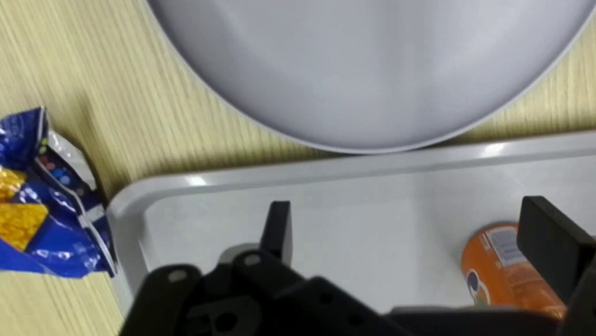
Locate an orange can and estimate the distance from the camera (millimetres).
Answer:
(496, 265), 241 millimeters
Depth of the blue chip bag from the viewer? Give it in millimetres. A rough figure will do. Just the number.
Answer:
263
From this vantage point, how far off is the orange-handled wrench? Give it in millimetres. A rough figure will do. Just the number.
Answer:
Orange-handled wrench not found
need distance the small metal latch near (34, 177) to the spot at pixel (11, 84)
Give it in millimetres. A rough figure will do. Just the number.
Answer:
Not in frame
